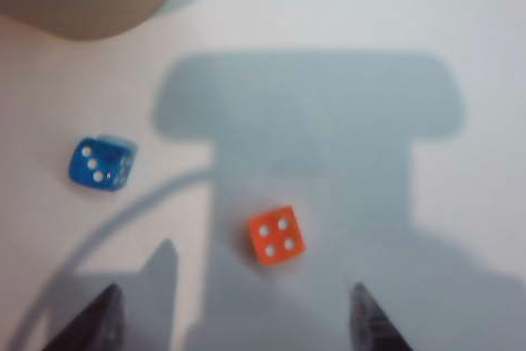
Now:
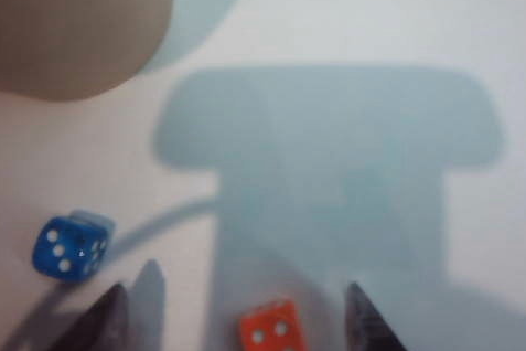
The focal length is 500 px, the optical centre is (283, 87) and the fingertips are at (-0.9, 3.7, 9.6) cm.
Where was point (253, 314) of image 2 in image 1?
[259, 213]
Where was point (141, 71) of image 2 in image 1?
[153, 16]
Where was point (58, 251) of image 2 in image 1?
[92, 164]
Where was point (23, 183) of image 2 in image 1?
[55, 110]
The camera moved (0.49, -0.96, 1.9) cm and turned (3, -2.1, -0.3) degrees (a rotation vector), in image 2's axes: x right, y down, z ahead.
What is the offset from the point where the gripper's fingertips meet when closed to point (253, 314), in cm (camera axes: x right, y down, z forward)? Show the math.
In image 1: (259, 213)
Lens distortion: small
With the camera's turn undone = (259, 213) rotated by (-3, 2.1, 0.3) degrees = (276, 241)
Parallax in y = 241 − 314 = -73 px
Pixels from centre = 241 − 87 = 154 px
Depth = (focal length × move down − pixels from centre × move ahead) ÷ parallax = (500 × (-0.96) − 154 × 1.9) ÷ (-73) = (-480 − 292.6) ÷ (-73) = -772.6 ÷ (-73) = 10.6 cm
Right of the camera = (x − centre x) × depth ÷ focal length = (253 − 283) × 10.6 ÷ 500 = -0.6 cm
Down from the camera = (y − centre y) × depth ÷ focal length = (314 − 87) × 10.6 ÷ 500 = 4.8 cm
From the fingertips = (right, down, depth) − fingertips = (-0.6, 4.8, 10.6) − (-0.9, 3.7, 9.6) = (0.3, 1.1, 1.0) cm
Between the fingers? maybe
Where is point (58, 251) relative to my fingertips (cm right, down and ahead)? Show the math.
In image 1: (92, 164)
Lens distortion: small
With the camera's turn undone = (92, 164) rotated by (-3, 2.1, 0.3) degrees = (111, 189)
Parallax in y = 189 − 251 = -62 px
Pixels from centre = 189 − 87 = 102 px
Depth = (focal length × move down − pixels from centre × move ahead) ÷ parallax = (500 × (-0.96) − 102 × 1.9) ÷ (-62) = (-480 − 193.8) ÷ (-62) = -673.8 ÷ (-62) = 10.9 cm
Right of the camera = (x − centre x) × depth ÷ focal length = (58 − 283) × 10.9 ÷ 500 = -4.9 cm
Down from the camera = (y − centre y) × depth ÷ focal length = (251 − 87) × 10.9 ÷ 500 = 3.6 cm
From the fingertips = (right, down, depth) − fingertips = (-4.9, 3.6, 10.9) − (-0.9, 3.7, 9.6) = (-4.0, -0.1, 1.3) cm
Between the fingers? maybe
